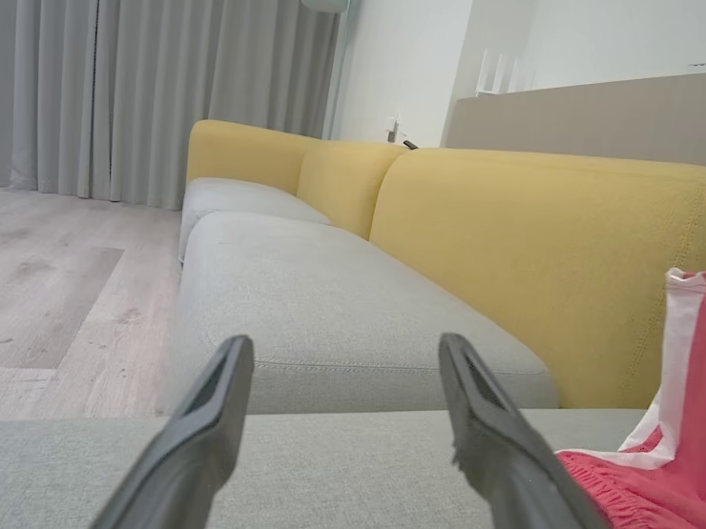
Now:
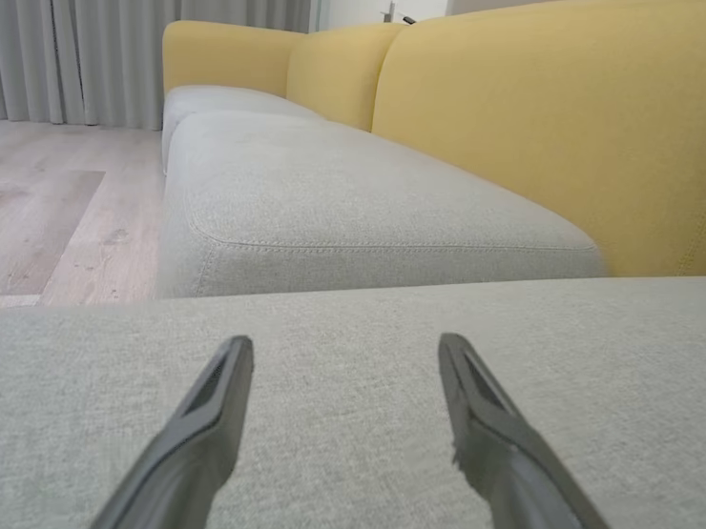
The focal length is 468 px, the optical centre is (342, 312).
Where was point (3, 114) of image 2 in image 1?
[34, 186]
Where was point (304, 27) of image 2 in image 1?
[319, 129]
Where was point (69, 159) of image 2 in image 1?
[91, 235]
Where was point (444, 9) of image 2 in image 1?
[440, 135]
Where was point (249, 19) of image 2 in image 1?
[270, 118]
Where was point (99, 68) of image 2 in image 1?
[129, 152]
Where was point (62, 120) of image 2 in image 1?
[88, 195]
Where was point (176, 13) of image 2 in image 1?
[205, 108]
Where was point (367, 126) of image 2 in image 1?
[365, 234]
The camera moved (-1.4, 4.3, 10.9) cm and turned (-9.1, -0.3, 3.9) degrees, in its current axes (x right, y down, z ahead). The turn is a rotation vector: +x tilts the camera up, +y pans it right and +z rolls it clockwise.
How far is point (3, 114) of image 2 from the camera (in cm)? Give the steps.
Same point in image 1: (34, 186)
Lens distortion: too large to triangulate
Depth by eye ≈ 283.5 cm
